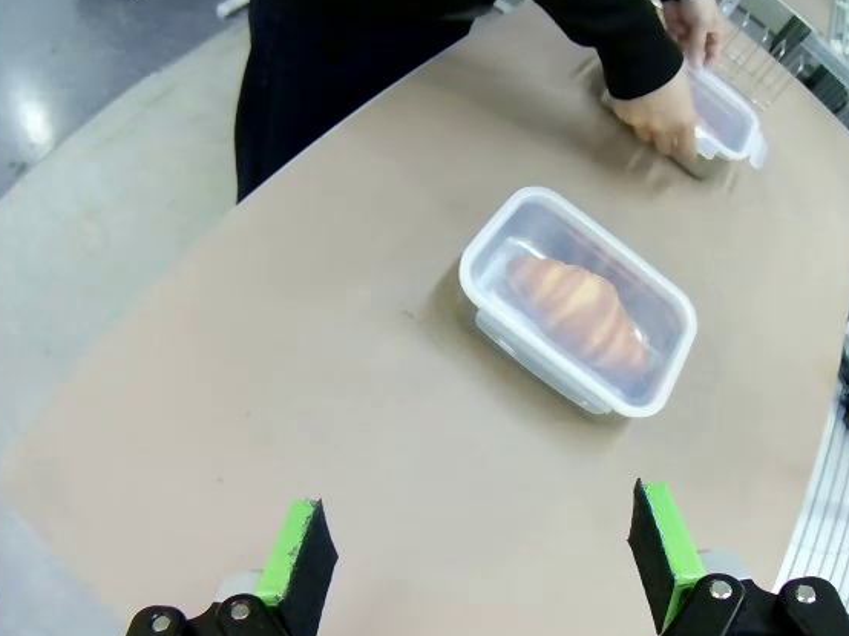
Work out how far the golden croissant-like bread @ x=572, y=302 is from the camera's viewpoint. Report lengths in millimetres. 439 millimetres.
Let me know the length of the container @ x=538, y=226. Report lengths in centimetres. 19.1 centimetres.
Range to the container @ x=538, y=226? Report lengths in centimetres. 45.8 centimetres.
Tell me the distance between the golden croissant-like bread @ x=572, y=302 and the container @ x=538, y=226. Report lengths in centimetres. 7.3 centimetres.
